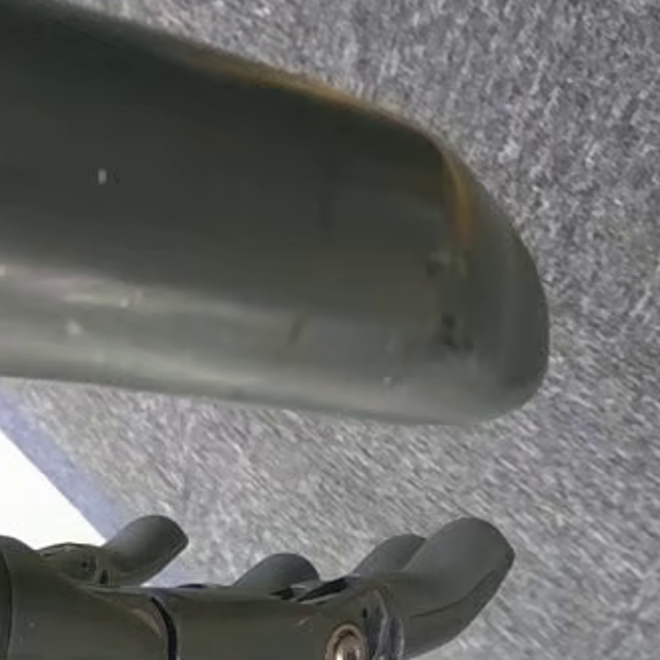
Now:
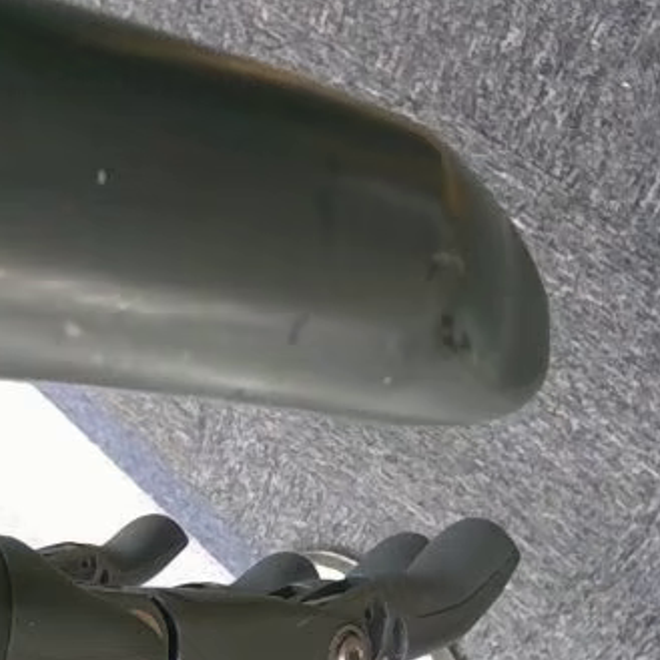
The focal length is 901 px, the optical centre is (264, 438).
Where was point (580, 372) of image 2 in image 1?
[567, 470]
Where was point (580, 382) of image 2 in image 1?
[566, 479]
